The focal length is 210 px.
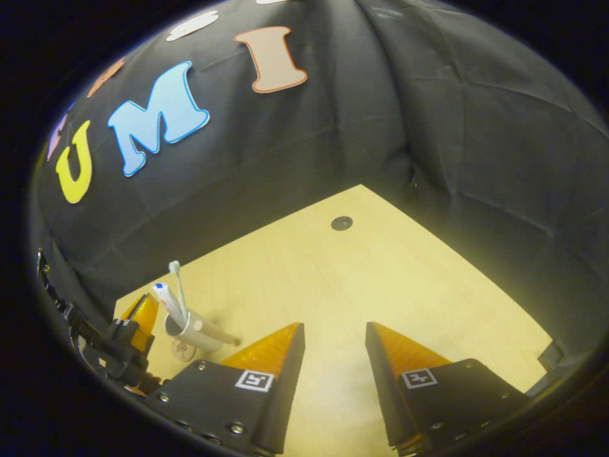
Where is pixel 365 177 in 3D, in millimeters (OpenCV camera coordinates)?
(199, -197, 656)

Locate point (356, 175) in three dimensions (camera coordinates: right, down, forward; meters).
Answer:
(0.167, -0.201, 0.651)

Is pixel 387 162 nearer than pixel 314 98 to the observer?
No

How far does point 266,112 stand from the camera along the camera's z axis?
474 mm

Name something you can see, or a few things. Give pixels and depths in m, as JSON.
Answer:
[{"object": "coaster", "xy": [182, 351], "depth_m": 0.292}, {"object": "wooden desktop", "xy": [339, 285], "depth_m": 0.354}]

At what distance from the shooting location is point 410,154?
593 mm

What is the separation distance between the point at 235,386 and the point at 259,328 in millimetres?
292

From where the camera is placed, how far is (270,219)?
65.7 cm

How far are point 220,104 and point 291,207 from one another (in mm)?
420

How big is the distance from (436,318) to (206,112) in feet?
2.269

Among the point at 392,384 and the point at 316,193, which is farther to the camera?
the point at 316,193

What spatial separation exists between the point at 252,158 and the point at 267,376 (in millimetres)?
567

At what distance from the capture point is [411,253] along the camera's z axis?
0.358 m

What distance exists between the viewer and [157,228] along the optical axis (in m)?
0.561

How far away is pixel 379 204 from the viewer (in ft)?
1.744

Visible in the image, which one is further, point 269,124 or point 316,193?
point 316,193

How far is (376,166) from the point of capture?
63.1 cm

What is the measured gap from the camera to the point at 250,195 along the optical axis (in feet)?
1.949
